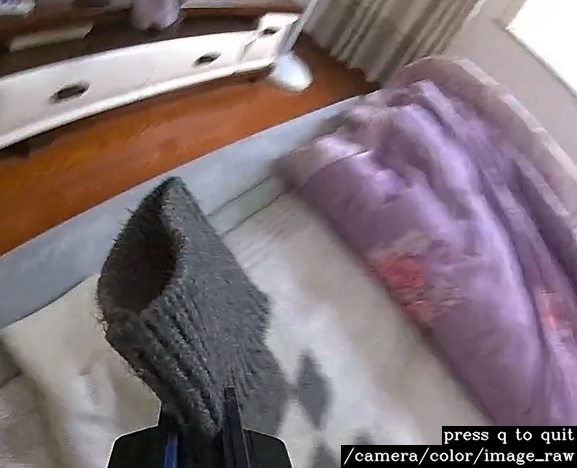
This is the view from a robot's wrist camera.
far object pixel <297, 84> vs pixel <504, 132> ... pixel <297, 84>
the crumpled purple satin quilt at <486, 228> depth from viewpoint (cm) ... 56.2
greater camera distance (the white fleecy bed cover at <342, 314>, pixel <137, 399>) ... white fleecy bed cover at <342, 314>
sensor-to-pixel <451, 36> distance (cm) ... 223.9
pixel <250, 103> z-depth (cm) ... 166.2
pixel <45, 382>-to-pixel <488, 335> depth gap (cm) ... 24.1
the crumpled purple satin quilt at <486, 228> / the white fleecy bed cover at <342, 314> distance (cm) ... 26.5
